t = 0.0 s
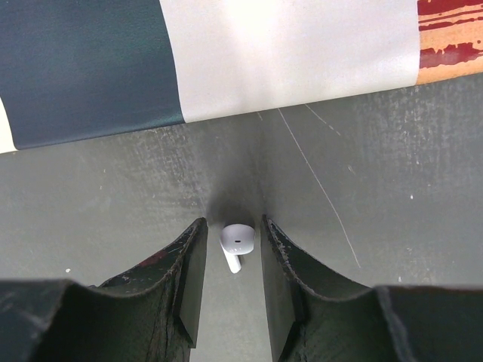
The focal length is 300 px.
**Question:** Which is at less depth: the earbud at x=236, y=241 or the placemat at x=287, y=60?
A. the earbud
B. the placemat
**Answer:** B

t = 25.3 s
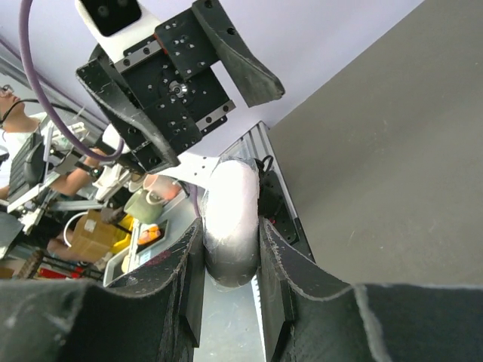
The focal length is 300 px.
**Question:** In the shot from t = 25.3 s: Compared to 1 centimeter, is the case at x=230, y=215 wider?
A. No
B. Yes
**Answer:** B

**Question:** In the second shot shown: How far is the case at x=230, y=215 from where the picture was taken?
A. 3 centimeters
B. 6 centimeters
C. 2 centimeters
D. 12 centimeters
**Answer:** D

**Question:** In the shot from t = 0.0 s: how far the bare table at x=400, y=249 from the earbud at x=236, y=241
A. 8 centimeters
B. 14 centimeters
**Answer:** A

